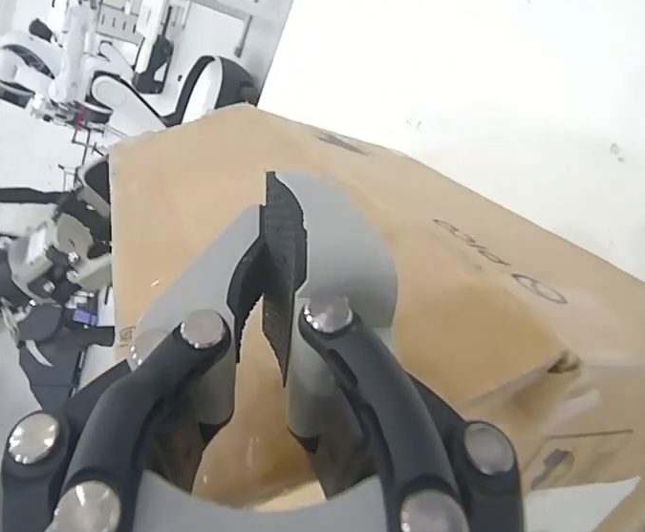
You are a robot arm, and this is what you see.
(1) Find the depth of the point at column 592, row 326. I need it in millimeters. Digits only.
Solution: 152
(2) Can you tell how far the point at column 432, row 67 is from the camera (millimeters)? Digits only.
Solution: 407
(3) Please tell me the depth of the point at column 17, row 129 as seen from the camera. I need it in millimeters. Digits only.
Solution: 5479
(4) For this image, determine the depth of the point at column 541, row 206. I need it in millimeters. Digits only.
Solution: 309
